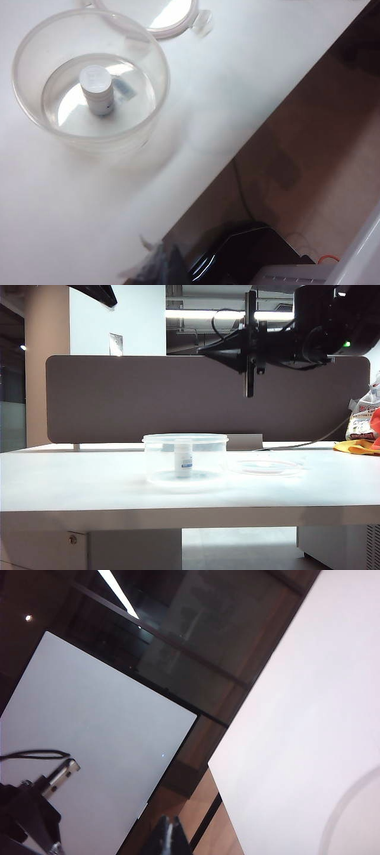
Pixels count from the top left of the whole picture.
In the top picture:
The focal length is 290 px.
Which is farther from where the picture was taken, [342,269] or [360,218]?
[360,218]

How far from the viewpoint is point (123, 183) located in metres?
0.345

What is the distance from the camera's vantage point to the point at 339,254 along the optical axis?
117.0cm

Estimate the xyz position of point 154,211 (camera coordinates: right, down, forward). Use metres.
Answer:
(-0.042, 0.081, 0.342)

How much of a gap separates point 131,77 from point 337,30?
357mm

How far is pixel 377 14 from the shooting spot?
5.235 feet

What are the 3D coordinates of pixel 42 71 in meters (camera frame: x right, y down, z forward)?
(-0.179, -0.086, 0.357)

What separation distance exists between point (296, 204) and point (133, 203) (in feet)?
3.330

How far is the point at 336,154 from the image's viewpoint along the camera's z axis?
1302 millimetres

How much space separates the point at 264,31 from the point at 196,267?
83.7cm

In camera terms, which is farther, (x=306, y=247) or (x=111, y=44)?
(x=306, y=247)

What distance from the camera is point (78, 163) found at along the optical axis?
1.123ft

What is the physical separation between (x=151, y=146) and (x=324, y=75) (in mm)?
1317

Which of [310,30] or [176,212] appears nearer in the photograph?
[176,212]

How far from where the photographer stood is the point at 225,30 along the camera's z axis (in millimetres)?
440

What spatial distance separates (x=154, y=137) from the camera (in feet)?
1.208

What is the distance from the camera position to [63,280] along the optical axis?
305 millimetres
